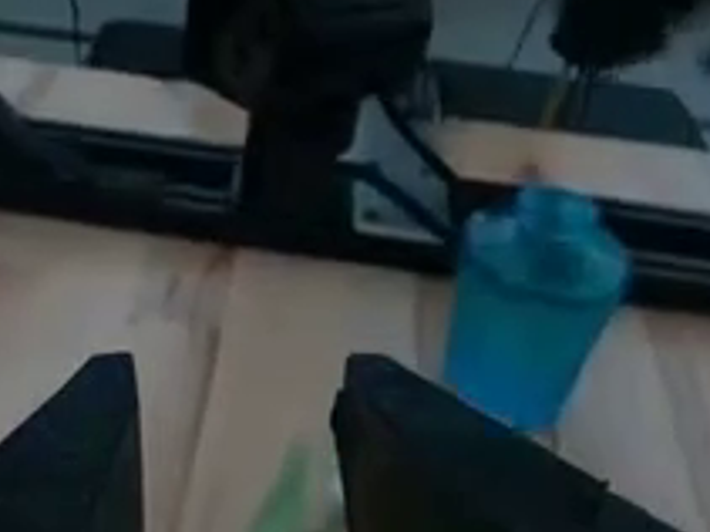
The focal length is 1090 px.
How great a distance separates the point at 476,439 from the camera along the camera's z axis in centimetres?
8.9

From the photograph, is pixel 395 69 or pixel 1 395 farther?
pixel 395 69

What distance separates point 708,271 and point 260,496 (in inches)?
11.49

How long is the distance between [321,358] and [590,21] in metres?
0.278

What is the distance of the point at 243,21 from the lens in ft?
1.781

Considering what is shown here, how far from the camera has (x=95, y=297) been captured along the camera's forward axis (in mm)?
526

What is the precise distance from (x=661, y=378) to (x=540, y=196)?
132 millimetres

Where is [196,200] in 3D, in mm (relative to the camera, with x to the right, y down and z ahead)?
(-86, -35, 581)

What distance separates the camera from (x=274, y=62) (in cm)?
51.2

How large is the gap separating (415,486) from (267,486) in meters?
0.374

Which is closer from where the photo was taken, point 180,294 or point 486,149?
point 180,294

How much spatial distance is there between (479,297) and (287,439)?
0.329 feet

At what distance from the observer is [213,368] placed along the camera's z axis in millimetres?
500

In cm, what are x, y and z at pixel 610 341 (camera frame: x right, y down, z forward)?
(12.0, 3.6, 57.0)

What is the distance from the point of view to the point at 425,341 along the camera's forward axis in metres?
0.544

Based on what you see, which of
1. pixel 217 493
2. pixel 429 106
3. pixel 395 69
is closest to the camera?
pixel 217 493

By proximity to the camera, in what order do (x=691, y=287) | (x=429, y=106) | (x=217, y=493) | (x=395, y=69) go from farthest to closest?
(x=429, y=106)
(x=691, y=287)
(x=395, y=69)
(x=217, y=493)

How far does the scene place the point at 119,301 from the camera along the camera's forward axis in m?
0.526

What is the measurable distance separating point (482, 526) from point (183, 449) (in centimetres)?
39.4

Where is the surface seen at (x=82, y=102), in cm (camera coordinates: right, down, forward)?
(-17.4, -10.4, 67.9)

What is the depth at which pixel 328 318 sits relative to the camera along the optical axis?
1.790 feet

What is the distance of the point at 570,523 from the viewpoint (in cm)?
7.5

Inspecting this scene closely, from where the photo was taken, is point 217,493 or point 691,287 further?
point 691,287
